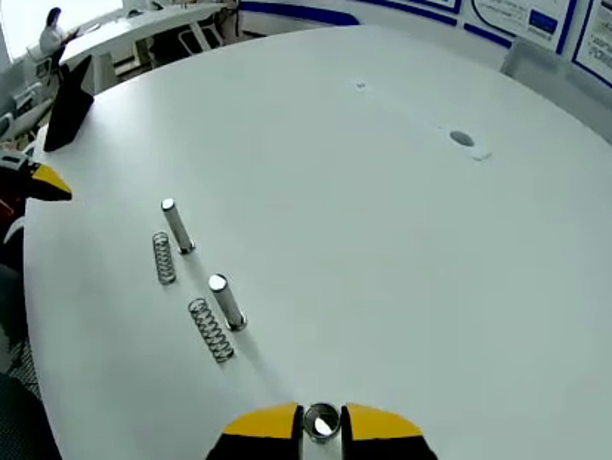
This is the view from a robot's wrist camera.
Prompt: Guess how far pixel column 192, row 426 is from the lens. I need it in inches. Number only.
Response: 6.7

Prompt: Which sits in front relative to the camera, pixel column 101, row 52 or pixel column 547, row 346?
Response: pixel column 547, row 346

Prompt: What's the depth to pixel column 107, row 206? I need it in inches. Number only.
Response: 12.5

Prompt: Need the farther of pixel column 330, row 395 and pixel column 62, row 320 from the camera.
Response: pixel column 62, row 320

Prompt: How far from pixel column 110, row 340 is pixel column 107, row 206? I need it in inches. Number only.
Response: 6.9

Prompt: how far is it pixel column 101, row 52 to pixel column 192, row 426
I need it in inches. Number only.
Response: 83.1

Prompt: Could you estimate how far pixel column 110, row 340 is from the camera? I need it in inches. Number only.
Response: 8.3

